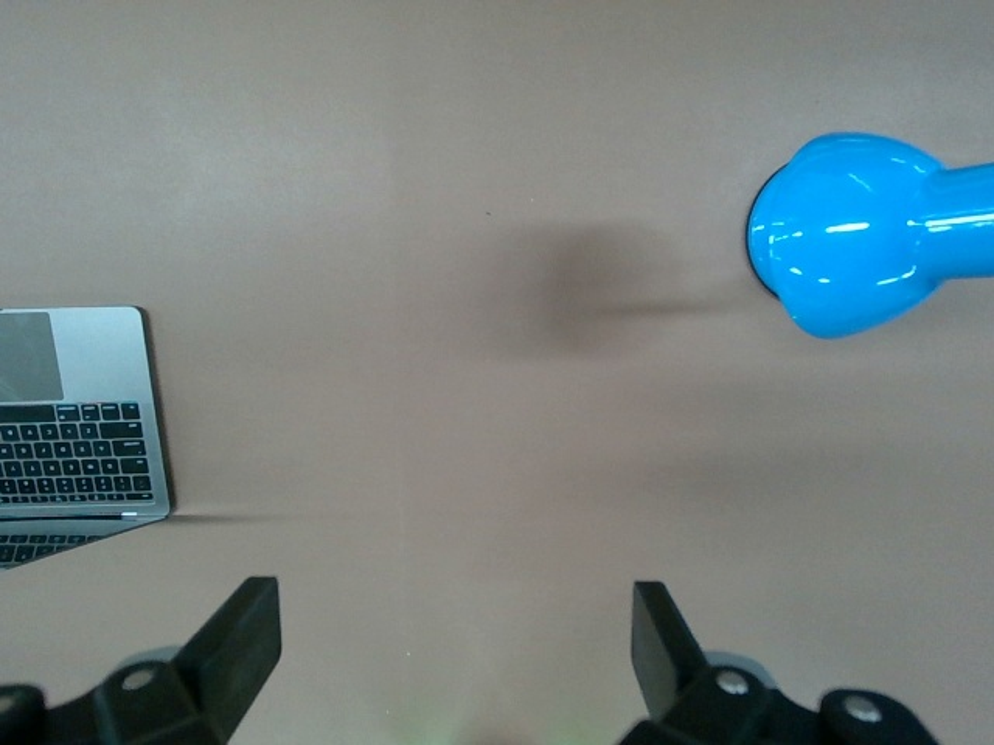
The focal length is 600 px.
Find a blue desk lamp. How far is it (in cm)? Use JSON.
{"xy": [861, 225], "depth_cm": 29.8}
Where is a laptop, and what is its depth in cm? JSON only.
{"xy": [84, 474], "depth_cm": 58.7}
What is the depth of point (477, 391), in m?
0.583
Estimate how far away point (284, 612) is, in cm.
63.0
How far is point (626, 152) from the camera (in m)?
0.539
